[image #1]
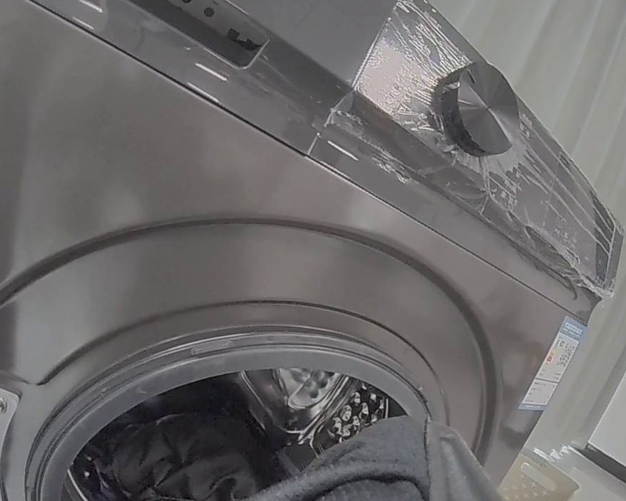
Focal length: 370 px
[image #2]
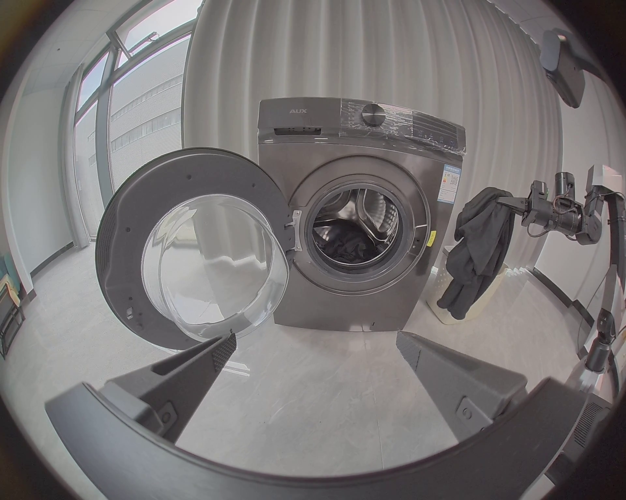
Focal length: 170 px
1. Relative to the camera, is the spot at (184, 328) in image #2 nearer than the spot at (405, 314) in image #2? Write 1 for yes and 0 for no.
1
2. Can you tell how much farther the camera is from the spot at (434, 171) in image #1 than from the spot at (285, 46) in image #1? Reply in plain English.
The spot at (434, 171) in image #1 is farther by 5.1 cm.
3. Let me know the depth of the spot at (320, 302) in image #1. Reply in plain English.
Approximately 22.7 cm.
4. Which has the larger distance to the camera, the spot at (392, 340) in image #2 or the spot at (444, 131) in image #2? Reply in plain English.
The spot at (392, 340) in image #2 lies farther out.
